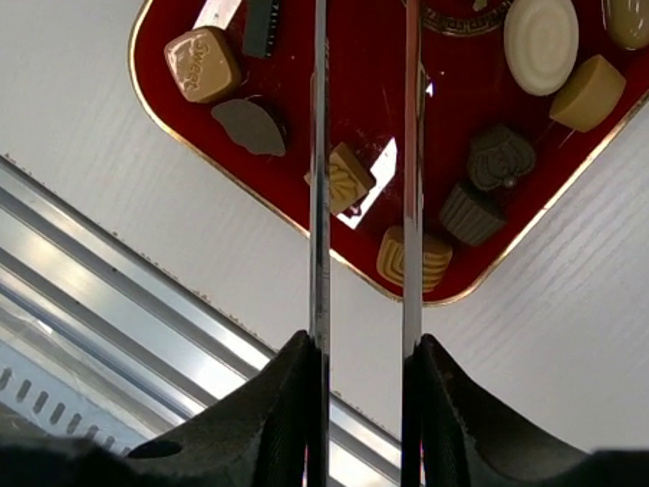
**With the camera held level facing south, which way from centre lies the tan square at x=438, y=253, west or east?**
west

**Is there more horizontal room between the tan square and the right edge of the photo than between it and the left edge?**
no

